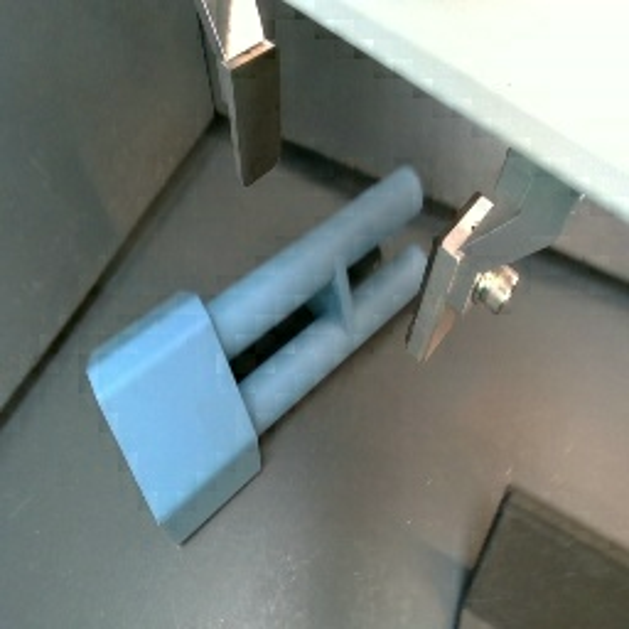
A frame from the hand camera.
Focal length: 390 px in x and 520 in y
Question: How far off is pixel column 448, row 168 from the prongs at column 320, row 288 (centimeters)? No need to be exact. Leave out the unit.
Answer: 11

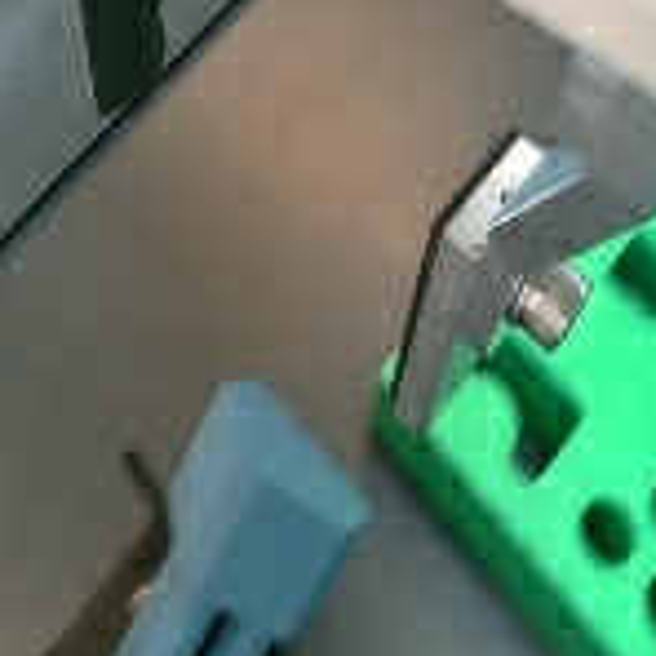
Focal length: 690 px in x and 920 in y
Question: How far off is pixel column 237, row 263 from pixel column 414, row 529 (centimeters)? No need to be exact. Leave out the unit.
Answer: 15

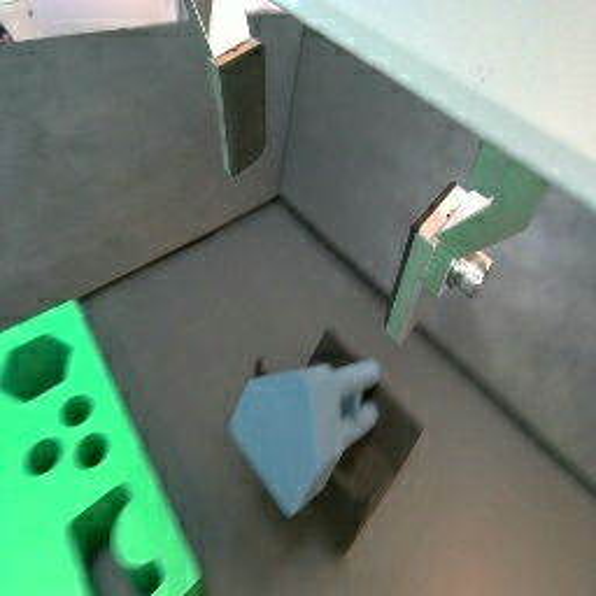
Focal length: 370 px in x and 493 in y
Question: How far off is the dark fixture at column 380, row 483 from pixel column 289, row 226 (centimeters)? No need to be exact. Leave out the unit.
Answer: 31

